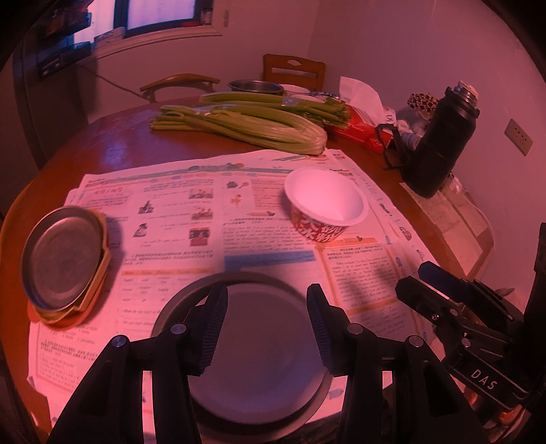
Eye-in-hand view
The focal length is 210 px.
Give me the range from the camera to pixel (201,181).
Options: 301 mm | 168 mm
301 mm

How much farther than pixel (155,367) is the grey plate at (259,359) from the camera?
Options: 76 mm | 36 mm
76 mm

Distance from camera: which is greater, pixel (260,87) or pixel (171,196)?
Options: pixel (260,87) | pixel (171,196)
pixel (260,87)

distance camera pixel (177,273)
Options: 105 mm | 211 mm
211 mm

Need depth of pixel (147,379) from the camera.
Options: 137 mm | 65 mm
137 mm

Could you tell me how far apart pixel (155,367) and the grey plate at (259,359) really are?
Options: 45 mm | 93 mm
93 mm

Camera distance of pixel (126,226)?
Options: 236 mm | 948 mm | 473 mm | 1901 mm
236 mm

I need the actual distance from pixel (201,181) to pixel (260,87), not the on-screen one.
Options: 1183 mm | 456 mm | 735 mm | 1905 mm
456 mm

